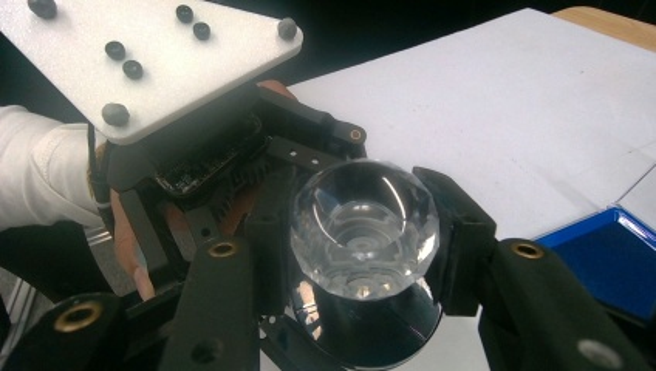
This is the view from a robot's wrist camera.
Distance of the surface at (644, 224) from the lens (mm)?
210 mm
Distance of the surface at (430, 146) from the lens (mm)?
316 mm
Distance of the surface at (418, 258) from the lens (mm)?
76 mm
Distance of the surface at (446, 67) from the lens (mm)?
407 mm
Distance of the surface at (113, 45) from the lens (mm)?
84 mm
